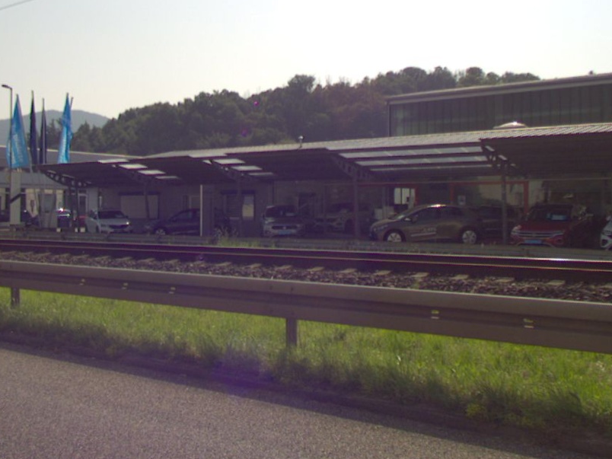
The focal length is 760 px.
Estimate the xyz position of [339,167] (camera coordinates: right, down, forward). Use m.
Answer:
(1.28, -2.40, 30.32)

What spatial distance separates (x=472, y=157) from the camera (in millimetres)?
27971

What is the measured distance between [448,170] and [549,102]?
1393cm

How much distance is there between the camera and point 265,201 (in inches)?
1452

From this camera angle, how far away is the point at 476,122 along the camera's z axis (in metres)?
44.6

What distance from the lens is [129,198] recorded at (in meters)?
41.7

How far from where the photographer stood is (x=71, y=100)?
4356 cm

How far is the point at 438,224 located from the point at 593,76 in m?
22.2

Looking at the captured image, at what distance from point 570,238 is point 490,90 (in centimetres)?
2039

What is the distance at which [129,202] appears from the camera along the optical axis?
41796 mm

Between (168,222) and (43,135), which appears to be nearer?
(168,222)

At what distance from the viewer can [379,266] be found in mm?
11688

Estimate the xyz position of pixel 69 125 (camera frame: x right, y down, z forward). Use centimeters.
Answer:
(-1341, -568, 4160)

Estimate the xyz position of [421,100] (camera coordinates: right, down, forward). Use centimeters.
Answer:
(676, -751, 4619)

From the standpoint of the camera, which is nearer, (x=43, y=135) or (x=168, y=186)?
(x=168, y=186)

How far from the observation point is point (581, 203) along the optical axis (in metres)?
52.9

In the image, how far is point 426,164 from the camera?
99.1 feet

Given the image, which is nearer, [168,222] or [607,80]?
[168,222]

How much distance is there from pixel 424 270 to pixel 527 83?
3917 centimetres

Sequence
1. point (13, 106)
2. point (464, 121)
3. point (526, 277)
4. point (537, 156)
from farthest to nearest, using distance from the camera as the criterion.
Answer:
point (464, 121) → point (13, 106) → point (537, 156) → point (526, 277)

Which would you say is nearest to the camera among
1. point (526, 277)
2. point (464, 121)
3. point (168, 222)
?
point (526, 277)

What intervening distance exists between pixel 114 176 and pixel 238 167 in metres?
9.28

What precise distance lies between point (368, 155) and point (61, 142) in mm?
18463
